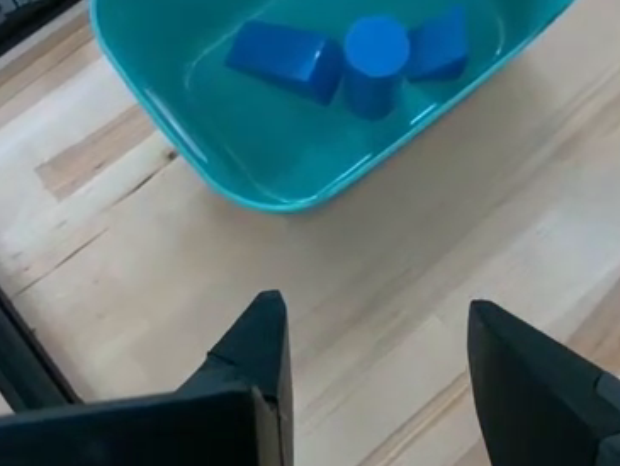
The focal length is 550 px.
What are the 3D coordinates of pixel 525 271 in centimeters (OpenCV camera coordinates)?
(11.9, 2.1, 29.1)

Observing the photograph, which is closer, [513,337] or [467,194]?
[513,337]

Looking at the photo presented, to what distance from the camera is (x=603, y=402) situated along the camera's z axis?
0.199 feet

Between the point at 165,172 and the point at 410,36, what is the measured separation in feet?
0.520

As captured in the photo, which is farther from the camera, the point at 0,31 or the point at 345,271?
the point at 0,31

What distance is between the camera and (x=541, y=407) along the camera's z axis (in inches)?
2.66

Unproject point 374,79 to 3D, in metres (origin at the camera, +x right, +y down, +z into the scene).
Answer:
(0.030, -0.071, 0.253)

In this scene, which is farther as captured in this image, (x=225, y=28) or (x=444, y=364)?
(x=225, y=28)

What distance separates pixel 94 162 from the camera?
325 millimetres

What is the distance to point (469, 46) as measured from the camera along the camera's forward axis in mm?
313

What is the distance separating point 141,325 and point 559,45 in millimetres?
287

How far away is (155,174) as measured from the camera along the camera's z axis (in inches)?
12.62

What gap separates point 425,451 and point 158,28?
258 millimetres

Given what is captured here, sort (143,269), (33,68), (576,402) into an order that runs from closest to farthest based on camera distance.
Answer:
(576,402) → (143,269) → (33,68)

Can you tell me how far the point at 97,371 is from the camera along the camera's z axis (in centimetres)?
30.5

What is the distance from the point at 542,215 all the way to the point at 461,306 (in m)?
0.069

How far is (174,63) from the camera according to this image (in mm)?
312

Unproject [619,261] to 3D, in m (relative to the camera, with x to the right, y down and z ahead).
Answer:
(0.171, 0.016, 0.286)

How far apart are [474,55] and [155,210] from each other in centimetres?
20.2

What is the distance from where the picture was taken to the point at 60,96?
334 millimetres

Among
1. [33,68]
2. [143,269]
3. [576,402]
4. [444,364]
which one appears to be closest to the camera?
[576,402]

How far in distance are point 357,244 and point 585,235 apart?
127mm

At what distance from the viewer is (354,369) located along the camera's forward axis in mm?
292
